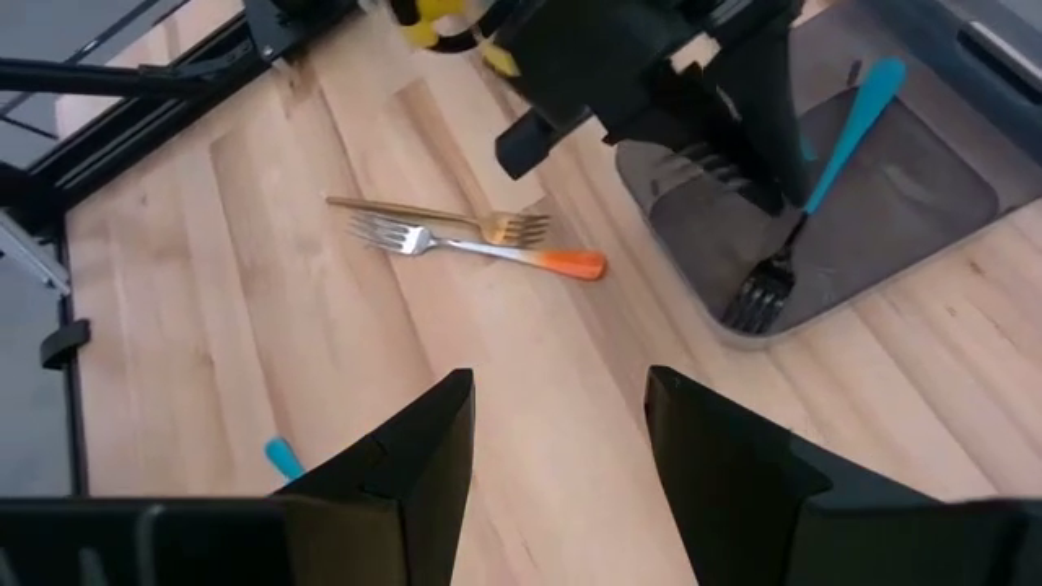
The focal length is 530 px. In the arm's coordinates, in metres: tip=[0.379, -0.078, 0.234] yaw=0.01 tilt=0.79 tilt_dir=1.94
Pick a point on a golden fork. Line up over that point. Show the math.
Golden fork: at (508, 228)
Going straight down, the gripper lands at: (666, 459)
Gap right in the picture ≈ -0.098 m
Gap up in the picture ≈ 0.167 m
Picture right, in the arm's axes = (cos(yaw), sin(yaw)) = (cos(0.01), sin(0.01)) = (1.000, 0.010)
Picture up, in the arm's axes = (-sin(yaw), cos(yaw)) = (-0.010, 1.000)
Move = gap right × picture right + gap up × picture up = -0.098 × (1.000, 0.010) + 0.167 × (-0.010, 1.000) = (-0.100, 0.166) m
New position = tip + move = (0.379, -0.078) + (-0.100, 0.166) = (0.279, 0.088) m
Length of the move = √((-0.100)² + 0.166²) = 0.194 m
Lined up to begin with (within 0.02 m)? 0.194 ≥ 0.02, so no
